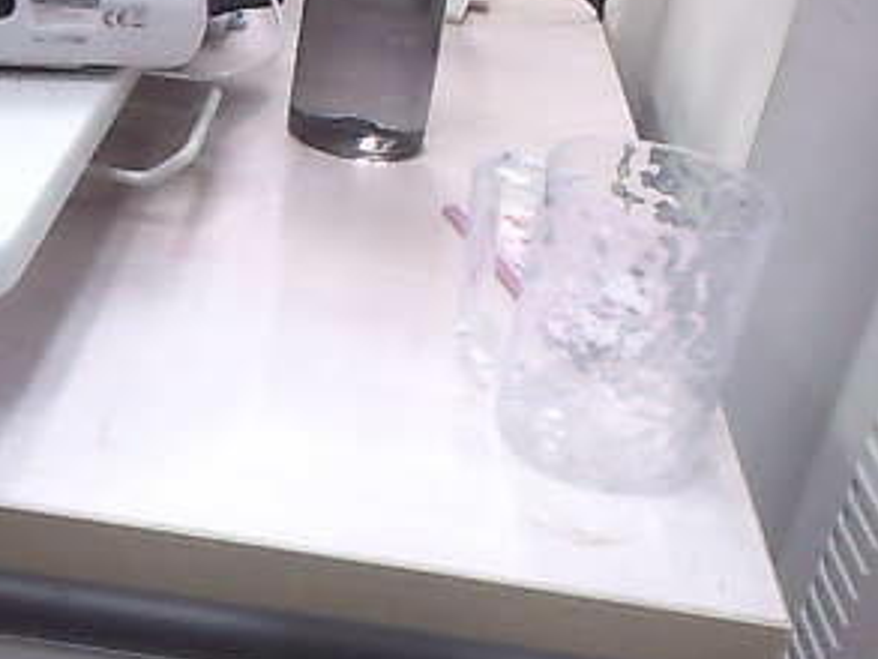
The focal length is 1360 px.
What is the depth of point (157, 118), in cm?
65.7
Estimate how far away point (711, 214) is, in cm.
44.3
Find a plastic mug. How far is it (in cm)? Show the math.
Location: (618, 316)
Edges: (541, 469), (645, 141)
Apparent span = √((645 − 541)² + (469 − 141)²) = 344 px
Real span ≈ 11.6 cm
Distance = focal length × real span / apparent span = 1360 × 11.6 / 344 = 45.9 cm
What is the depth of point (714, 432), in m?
0.500
